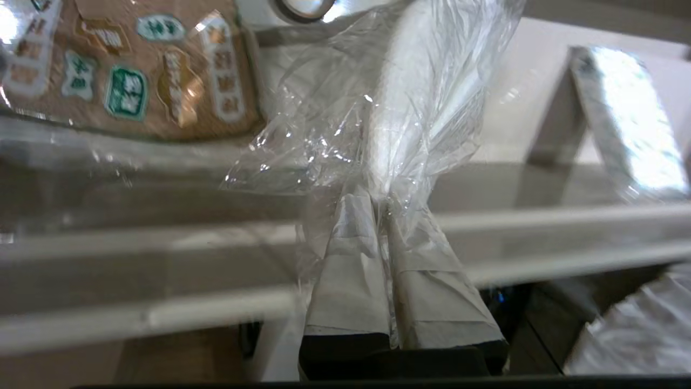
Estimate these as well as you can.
Which is at a greater distance from the camera, pixel (173, 189) or pixel (616, 155)? Use a full sentence. Of pixel (173, 189) and pixel (616, 155), the one with the larger depth is pixel (616, 155).
Distance of pixel (176, 68) from camera < 60cm? Yes or no? yes
distance from camera to pixel (110, 54)? Use a full sentence. Pixel (110, 54) sits 27.8cm from the camera.
Distance from pixel (616, 155) to pixel (110, 54)? Use a full sentence. In the real scene, pixel (110, 54) and pixel (616, 155) are separated by 54.4cm, point to point.
How far from pixel (182, 176) is pixel (85, 17)? Use a full sentence. As the crow flies, pixel (85, 17) to pixel (182, 176) is 13.8cm.
Please verify whether the lens is less than 63cm from pixel (85, 17). Yes or no? yes
Pixel (100, 161) and pixel (173, 189): distance? Use a full sentence. The vector from pixel (100, 161) to pixel (173, 189) has a length of 6.5cm.
